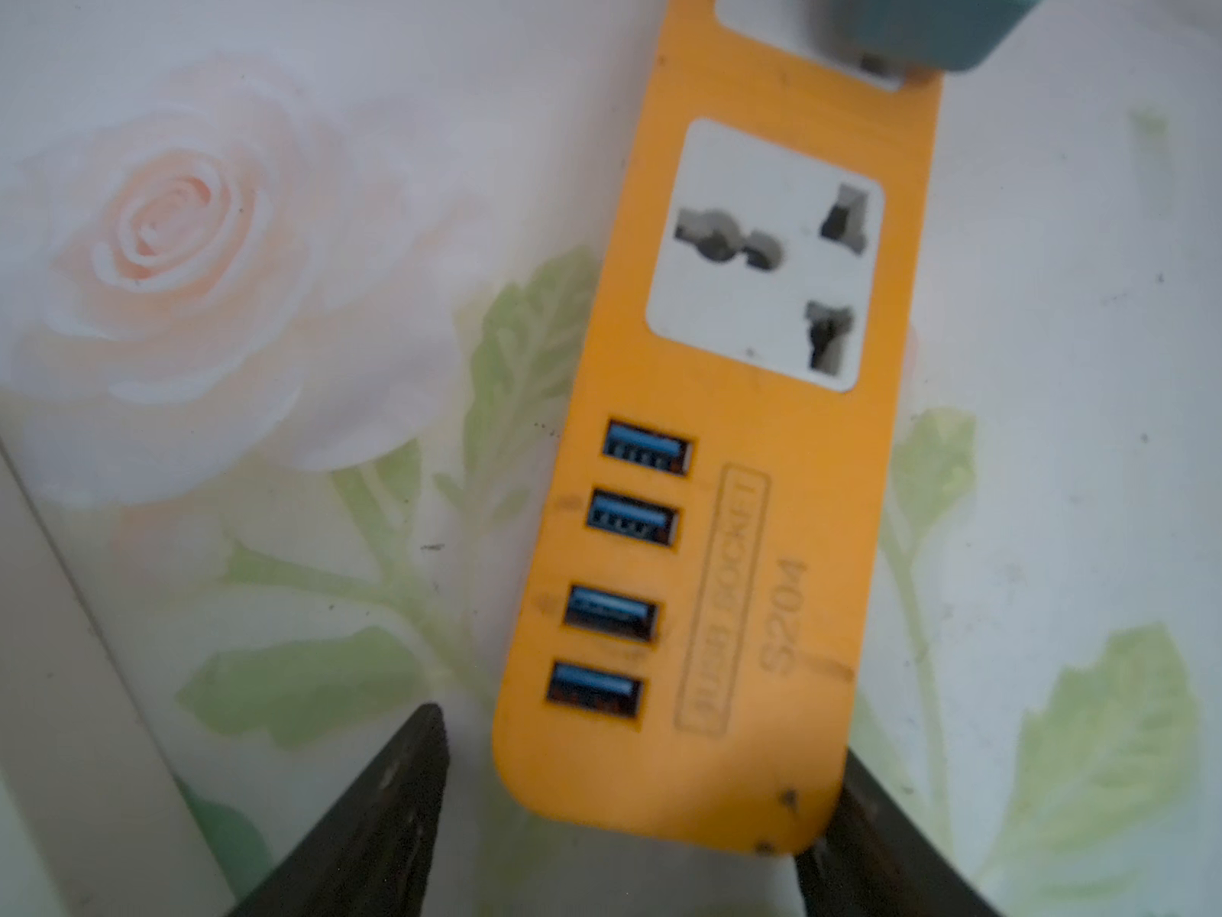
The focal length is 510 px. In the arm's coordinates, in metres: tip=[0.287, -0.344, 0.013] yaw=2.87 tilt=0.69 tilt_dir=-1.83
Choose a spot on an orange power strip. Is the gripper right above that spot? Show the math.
Orange power strip: pixel (735, 516)
Going straight down, the gripper lands at: (618, 734)
Gap right in the image ~ 0.018 m
Gap up in the image ~ 0.036 m
Image right, in the arm's axes = (cos(yaw), sin(yaw)) = (cos(2.87), sin(2.87)) = (-0.963, 0.268)
Image up, in the arm's axes = (-sin(yaw), cos(yaw)) = (-0.268, -0.963)
Move = gap right * image right + gap up * image up = 0.018 * (-0.963, 0.268) + 0.036 * (-0.268, -0.963) = (-0.027, -0.030) m
Target = tip + move = (0.287, -0.344) + (-0.027, -0.030) = (0.260, -0.374) m
Distance to move = sqrt((-0.027)**2 + (-0.030)**2) = 0.040 m
Lined up (within 0.02 m)? 0.040 >= 0.02, so no
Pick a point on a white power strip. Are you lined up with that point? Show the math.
White power strip: pixel (20, 634)
Going straight down, the gripper lands at: (618, 734)
Gap right in the image ~ -0.102 m
Gap up in the image ~ 0.018 m
Image right, in the arm's axes = (cos(yaw), sin(yaw)) = (cos(2.87), sin(2.87)) = (-0.963, 0.268)
Image up, in the arm's axes = (-sin(yaw), cos(yaw)) = (-0.268, -0.963)
Move = gap right * image right + gap up * image up = -0.102 * (-0.963, 0.268) + 0.018 * (-0.268, -0.963) = (0.093, -0.045) m
Target = tip + move = (0.287, -0.344) + (0.093, -0.045) = (0.380, -0.389) m
Distance to move = sqrt(0.093**2 + (-0.045)**2) = 0.103 m
Lined up (within 0.02 m)? 0.103 >= 0.02, so no
